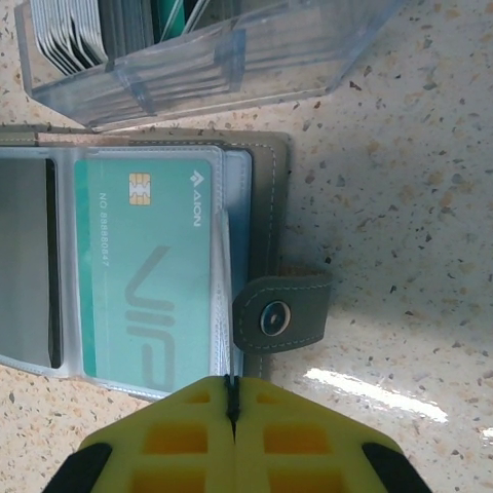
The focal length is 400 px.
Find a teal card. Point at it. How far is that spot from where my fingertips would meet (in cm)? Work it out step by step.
Where the fingertips would meet: at (235, 400), depth: about 9.3 cm
Teal card: at (144, 207), depth: about 14.3 cm
Forward = object depth - fingertip depth = 14.3 - 9.3 = 5.0 cm
Right of the fingertips: about -3.2 cm
Down from the fingertips: about -5.0 cm
Total distance = sqrt(forward^2 + right^2 + down^2) = sqrt(5.0^2 + (-3.2)^2 + (-5.0)^2) = 7.8 cm
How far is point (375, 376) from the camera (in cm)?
13.3
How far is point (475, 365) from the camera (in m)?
0.122
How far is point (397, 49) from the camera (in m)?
0.116
